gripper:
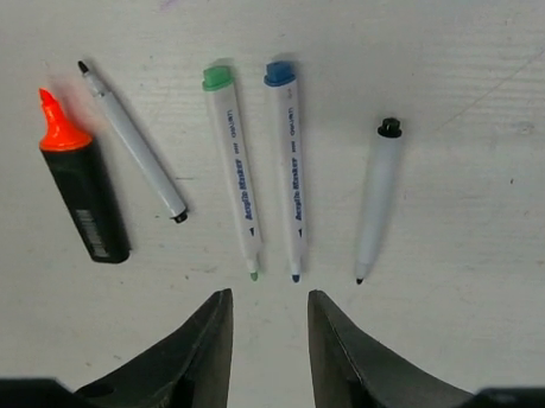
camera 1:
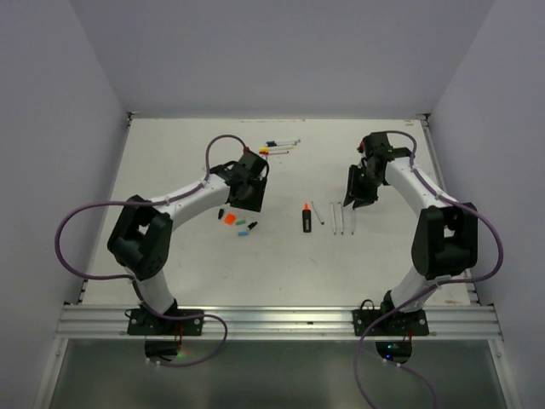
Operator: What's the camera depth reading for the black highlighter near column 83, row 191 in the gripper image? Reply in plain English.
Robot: The black highlighter near column 83, row 191 in the gripper image lies at roughly 23.2 centimeters from the camera.
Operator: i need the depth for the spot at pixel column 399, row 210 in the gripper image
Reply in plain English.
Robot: The camera is separated from the spot at pixel column 399, row 210 in the gripper image by 21.2 centimeters.
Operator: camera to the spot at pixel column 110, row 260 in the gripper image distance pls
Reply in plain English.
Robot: The spot at pixel column 110, row 260 in the gripper image appears at a camera distance of 25.8 centimeters.
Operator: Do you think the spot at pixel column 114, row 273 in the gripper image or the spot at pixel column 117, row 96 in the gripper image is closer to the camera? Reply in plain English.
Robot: When the spot at pixel column 114, row 273 in the gripper image and the spot at pixel column 117, row 96 in the gripper image are compared by distance to the camera, the closer is the spot at pixel column 117, row 96 in the gripper image.
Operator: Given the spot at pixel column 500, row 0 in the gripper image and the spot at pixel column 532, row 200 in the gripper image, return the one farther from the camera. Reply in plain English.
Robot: Out of the spot at pixel column 500, row 0 in the gripper image and the spot at pixel column 532, row 200 in the gripper image, the one further from the camera is the spot at pixel column 532, row 200 in the gripper image.
